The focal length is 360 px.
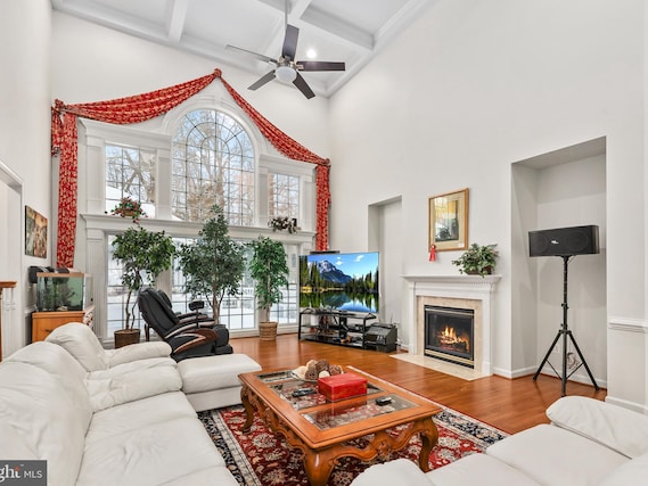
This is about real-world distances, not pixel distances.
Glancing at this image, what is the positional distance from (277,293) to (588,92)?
5277mm

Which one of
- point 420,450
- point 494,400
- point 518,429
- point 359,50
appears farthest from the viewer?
point 359,50

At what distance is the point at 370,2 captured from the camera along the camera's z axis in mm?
5797

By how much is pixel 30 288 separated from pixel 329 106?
635 cm

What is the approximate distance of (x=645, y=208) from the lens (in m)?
2.96

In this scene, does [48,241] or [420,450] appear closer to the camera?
[420,450]

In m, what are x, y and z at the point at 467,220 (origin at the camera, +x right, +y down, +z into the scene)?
(1.92, -0.30, 4.80)

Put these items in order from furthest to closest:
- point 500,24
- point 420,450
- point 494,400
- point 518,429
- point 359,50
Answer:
1. point 359,50
2. point 500,24
3. point 494,400
4. point 518,429
5. point 420,450

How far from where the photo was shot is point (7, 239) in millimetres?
3774

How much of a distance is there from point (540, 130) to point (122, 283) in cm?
616

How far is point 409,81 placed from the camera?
587 cm

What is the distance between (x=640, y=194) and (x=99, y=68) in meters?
7.48

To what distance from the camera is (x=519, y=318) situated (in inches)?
169

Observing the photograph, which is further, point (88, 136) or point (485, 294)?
point (88, 136)

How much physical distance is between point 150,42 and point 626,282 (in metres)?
7.69

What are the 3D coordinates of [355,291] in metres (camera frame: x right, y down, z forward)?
(0.53, 0.82, 6.03)

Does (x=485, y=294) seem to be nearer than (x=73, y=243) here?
Yes

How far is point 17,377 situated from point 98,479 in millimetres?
613

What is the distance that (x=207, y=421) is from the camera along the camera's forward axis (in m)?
3.01

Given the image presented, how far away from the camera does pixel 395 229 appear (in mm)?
6440

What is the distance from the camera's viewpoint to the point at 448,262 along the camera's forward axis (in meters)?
5.09

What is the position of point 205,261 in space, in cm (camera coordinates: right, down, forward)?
(-195, 30, 603)

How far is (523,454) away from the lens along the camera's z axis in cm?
158
